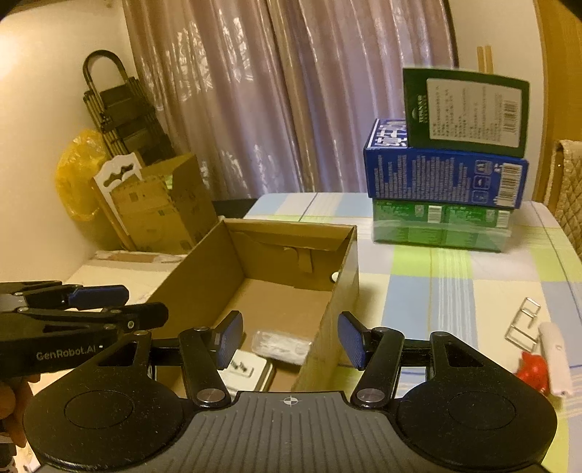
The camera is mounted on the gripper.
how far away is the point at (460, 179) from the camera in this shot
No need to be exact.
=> Approximately 36 cm.
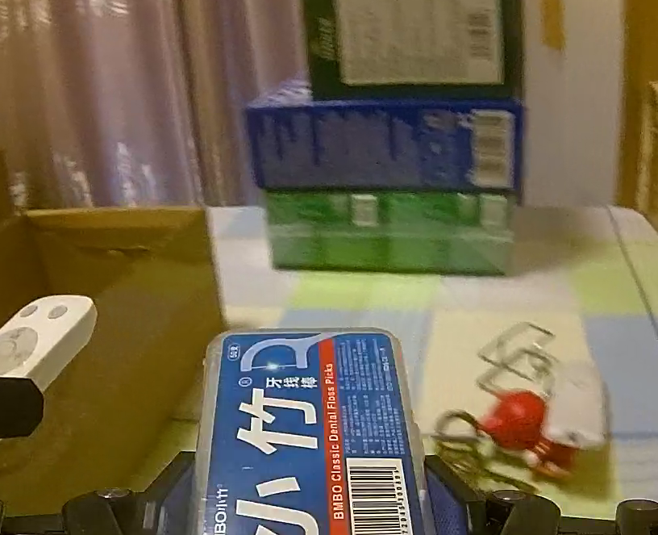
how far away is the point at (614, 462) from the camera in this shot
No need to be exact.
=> Approximately 38 cm.
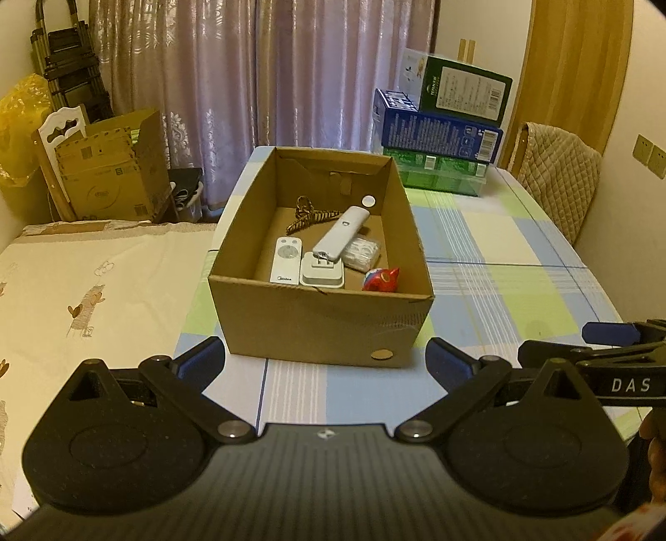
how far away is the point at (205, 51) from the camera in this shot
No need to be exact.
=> Approximately 124 cm.
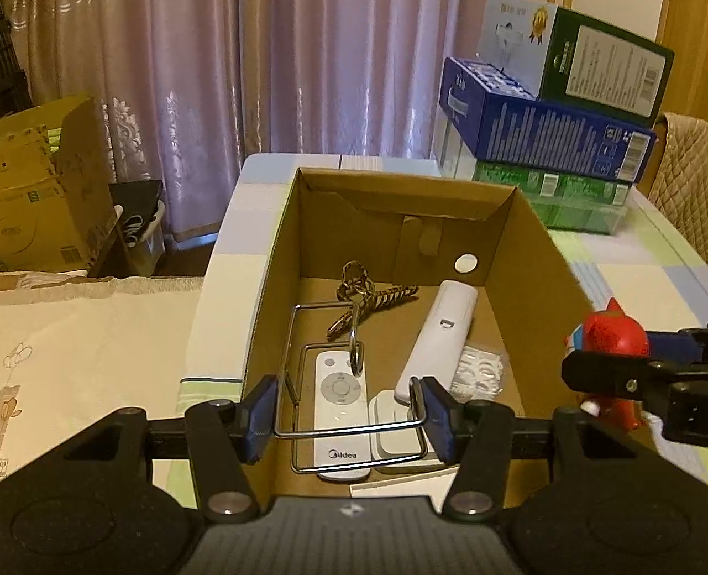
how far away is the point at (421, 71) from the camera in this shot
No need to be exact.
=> Approximately 130 cm.
